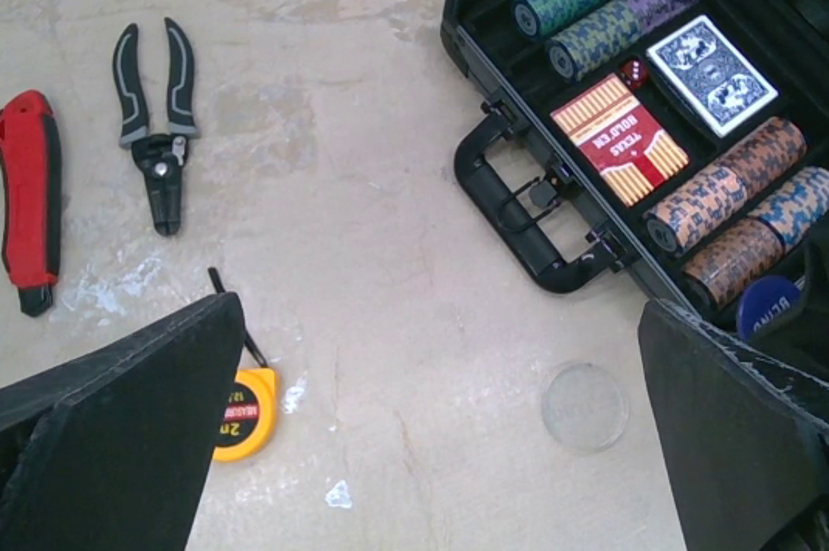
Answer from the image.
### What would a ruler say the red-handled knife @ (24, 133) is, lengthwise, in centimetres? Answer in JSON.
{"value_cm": 15.8}

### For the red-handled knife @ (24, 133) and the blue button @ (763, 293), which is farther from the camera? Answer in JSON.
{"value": "red-handled knife"}

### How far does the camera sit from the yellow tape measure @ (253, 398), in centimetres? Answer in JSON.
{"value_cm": 42.5}

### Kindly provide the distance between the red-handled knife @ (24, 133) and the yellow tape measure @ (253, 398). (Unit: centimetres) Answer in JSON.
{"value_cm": 25.1}

